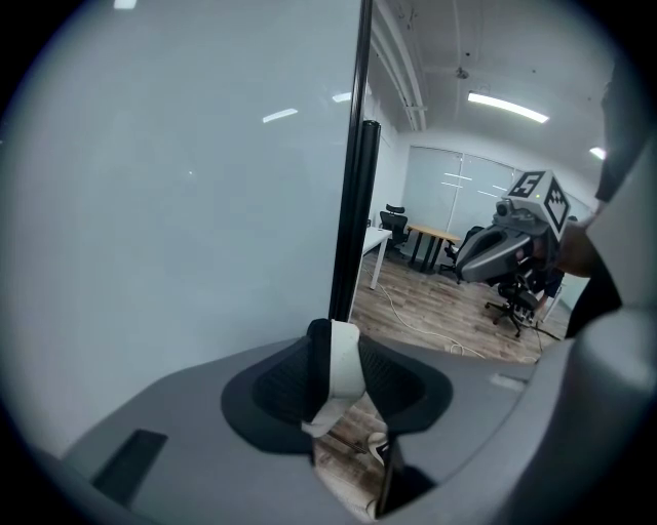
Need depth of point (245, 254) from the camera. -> 6.9 centimeters.
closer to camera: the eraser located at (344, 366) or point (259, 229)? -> Point (259, 229).
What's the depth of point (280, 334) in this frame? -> 11.1 centimeters.
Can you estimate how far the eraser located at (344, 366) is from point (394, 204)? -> 357.7 centimeters.
